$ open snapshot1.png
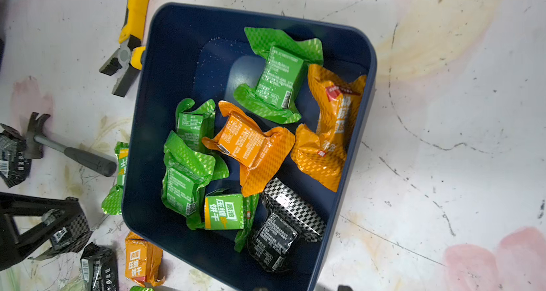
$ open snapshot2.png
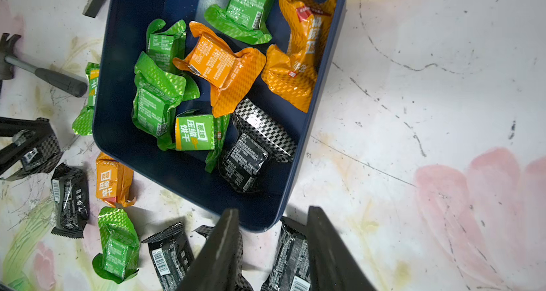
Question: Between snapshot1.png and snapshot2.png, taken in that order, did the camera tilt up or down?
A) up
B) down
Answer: B

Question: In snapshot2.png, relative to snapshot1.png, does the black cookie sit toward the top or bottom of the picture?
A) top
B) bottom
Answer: A

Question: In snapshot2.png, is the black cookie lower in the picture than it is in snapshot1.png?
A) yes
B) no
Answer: B

